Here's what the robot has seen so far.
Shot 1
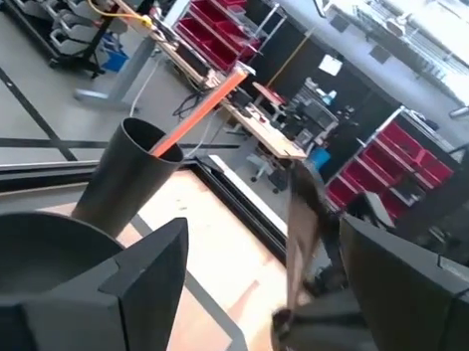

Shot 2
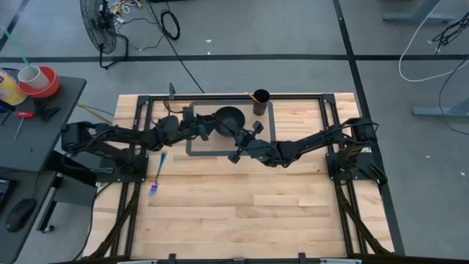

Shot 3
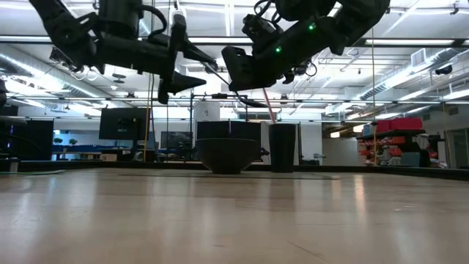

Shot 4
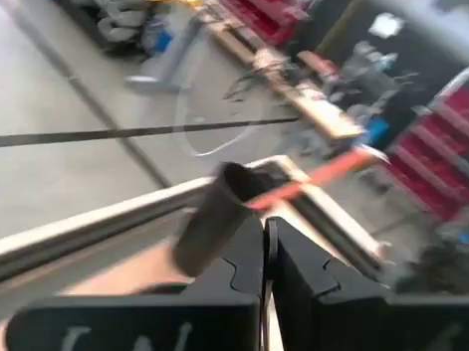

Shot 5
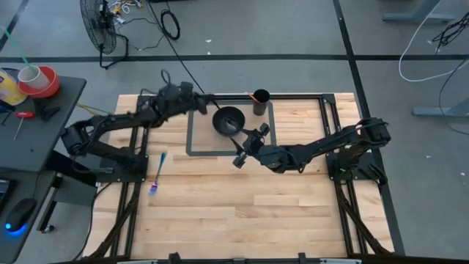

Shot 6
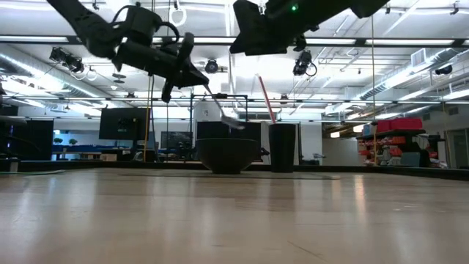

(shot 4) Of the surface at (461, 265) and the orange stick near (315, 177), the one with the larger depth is the surface at (461, 265).
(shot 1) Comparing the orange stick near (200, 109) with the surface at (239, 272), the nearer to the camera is the orange stick near (200, 109).
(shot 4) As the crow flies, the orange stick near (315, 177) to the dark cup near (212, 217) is thirteen centimetres.
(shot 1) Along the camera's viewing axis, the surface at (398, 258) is seven centimetres out.
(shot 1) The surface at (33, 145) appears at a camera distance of one hundred seventy-one centimetres.
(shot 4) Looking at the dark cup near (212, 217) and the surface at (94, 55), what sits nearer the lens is the dark cup near (212, 217).
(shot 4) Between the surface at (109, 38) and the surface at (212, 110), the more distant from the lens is the surface at (212, 110).
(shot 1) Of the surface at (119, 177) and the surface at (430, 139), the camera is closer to the surface at (119, 177).
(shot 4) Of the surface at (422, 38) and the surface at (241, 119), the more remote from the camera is the surface at (422, 38).
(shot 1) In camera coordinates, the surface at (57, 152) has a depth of one hundred eighty-two centimetres.
